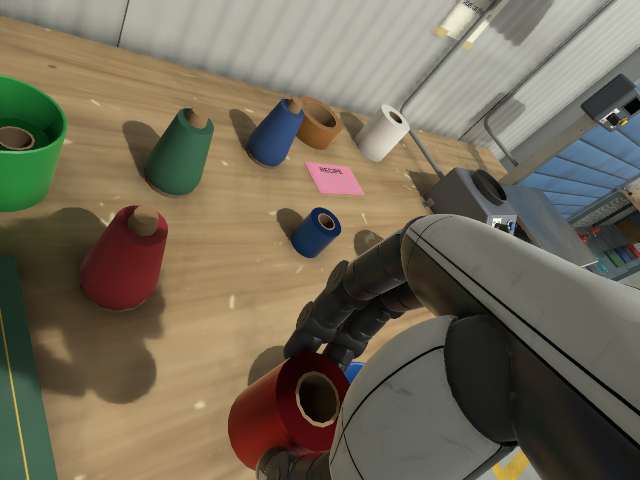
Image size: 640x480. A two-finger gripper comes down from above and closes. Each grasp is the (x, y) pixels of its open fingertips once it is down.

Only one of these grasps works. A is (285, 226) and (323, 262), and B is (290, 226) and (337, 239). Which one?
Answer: B

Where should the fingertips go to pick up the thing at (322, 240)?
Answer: [[297, 216], [333, 250]]

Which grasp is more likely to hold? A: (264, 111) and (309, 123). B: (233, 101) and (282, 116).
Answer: A

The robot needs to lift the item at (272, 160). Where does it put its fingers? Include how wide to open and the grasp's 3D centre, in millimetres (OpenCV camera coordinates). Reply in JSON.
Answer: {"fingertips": [[269, 101], [301, 134]], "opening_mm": 74, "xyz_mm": [-54, -194, 602]}

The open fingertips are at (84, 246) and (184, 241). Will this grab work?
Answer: Yes

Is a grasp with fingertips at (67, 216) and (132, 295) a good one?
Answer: No

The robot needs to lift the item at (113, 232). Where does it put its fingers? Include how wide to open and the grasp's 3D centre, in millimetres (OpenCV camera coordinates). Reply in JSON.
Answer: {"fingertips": [[91, 228], [174, 256]], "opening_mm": 70, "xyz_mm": [-163, 3, 334]}

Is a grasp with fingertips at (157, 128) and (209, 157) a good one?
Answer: No

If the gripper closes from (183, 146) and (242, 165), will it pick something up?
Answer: No

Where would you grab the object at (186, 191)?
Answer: [[160, 120], [217, 149]]

